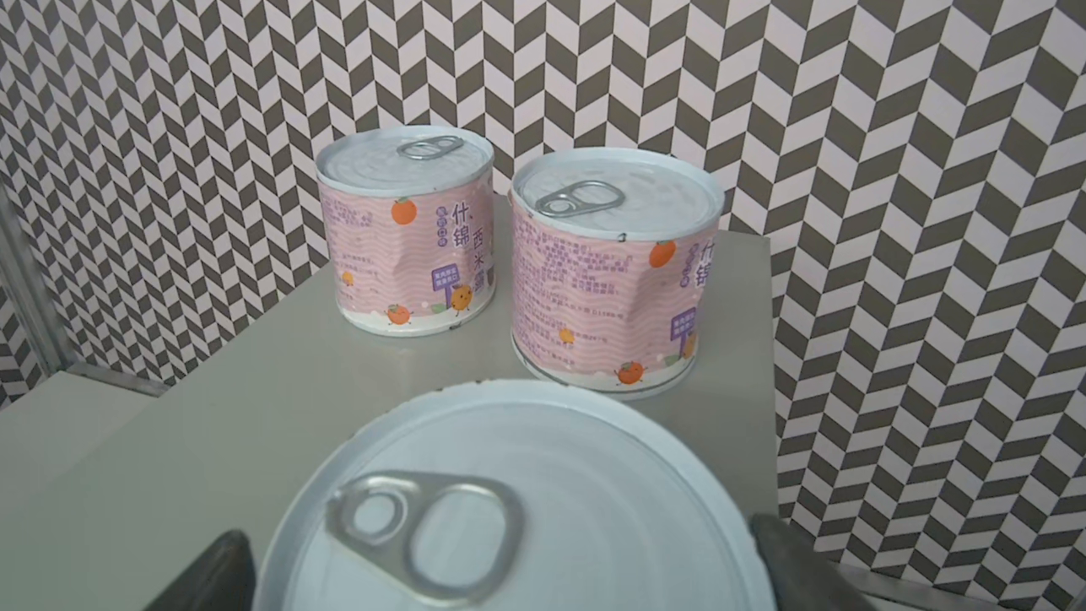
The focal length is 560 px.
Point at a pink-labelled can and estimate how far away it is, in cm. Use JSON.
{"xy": [616, 212], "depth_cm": 18.9}
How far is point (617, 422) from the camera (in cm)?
10.1
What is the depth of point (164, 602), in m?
0.077
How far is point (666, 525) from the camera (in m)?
0.086
